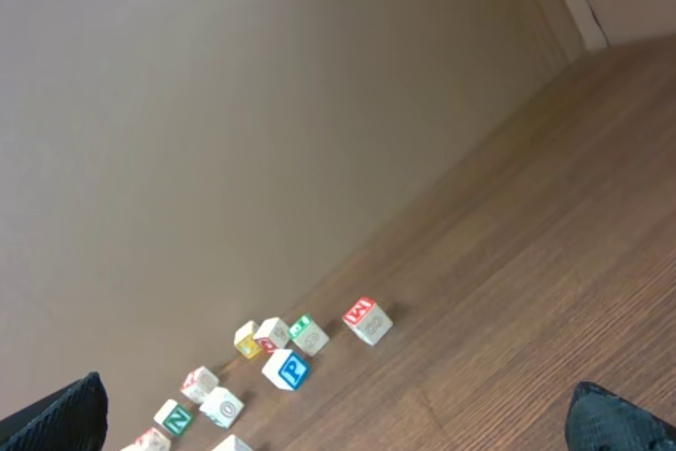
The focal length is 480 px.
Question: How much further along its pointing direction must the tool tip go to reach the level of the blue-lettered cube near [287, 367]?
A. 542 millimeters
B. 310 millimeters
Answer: B

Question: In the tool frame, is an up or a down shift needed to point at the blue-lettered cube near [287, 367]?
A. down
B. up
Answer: A

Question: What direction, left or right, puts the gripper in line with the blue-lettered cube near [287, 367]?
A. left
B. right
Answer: A

